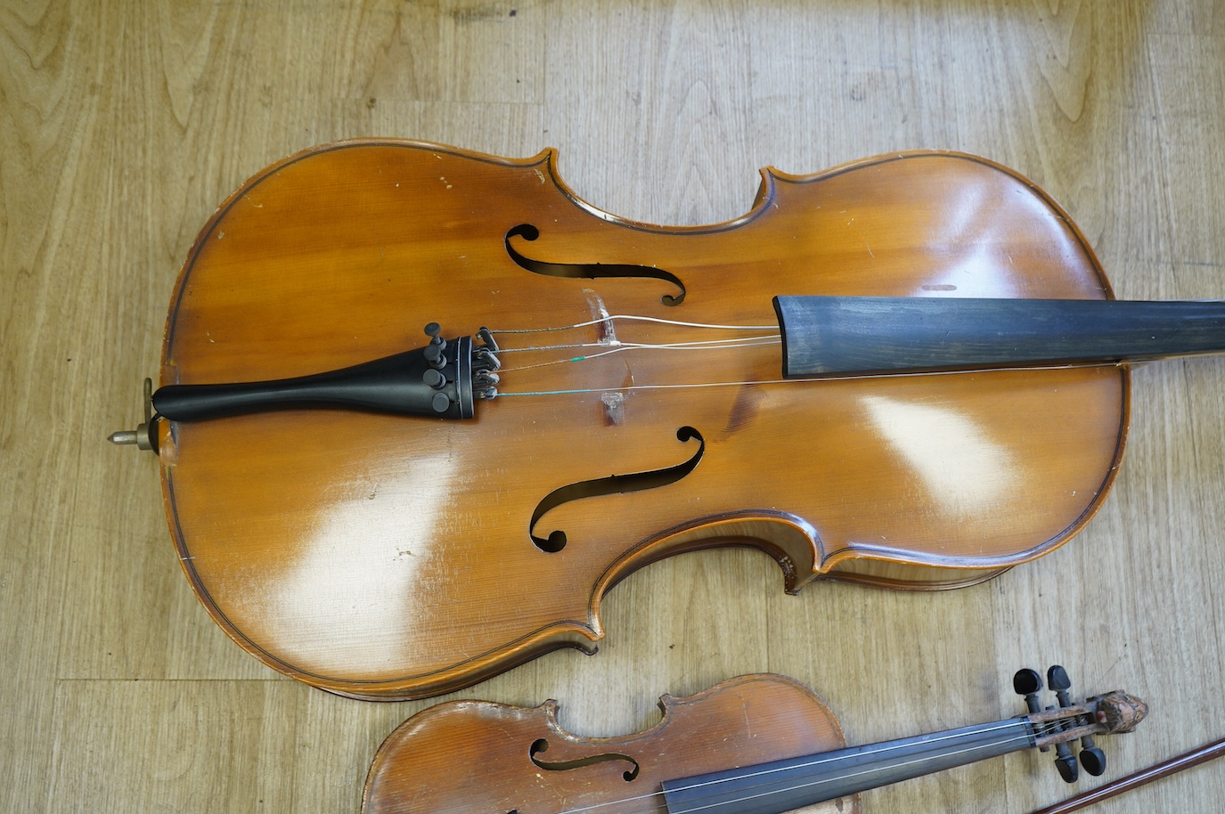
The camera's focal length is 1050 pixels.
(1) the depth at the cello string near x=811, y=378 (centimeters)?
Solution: 74.5 cm
